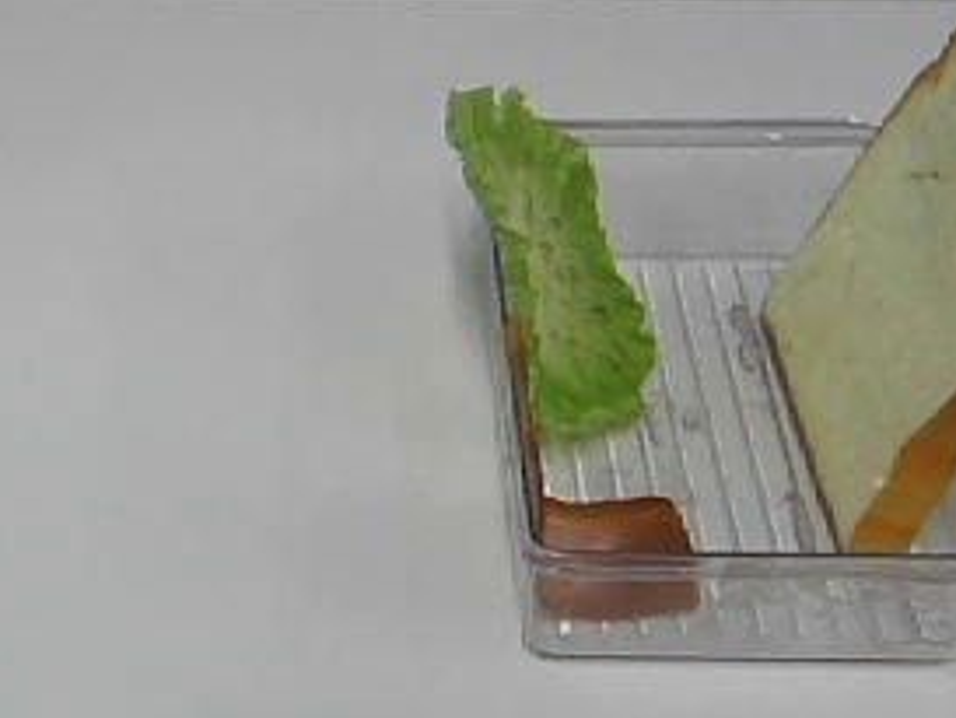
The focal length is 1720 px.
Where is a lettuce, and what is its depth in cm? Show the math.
Location: (593, 348)
Edge pixels: (505, 91), (609, 425)
Size in pixels = √((609 − 505)² + (425 − 91)²) = 350 px
Physical size ≈ 11.1 cm
Distance = focal length × physical size ÷ size in pixels = 1720 × 11.1 ÷ 350 = 54.5 cm
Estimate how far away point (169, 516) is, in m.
0.521
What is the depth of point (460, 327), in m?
0.576
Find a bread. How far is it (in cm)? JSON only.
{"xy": [933, 292], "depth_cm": 47.6}
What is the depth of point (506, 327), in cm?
50.1
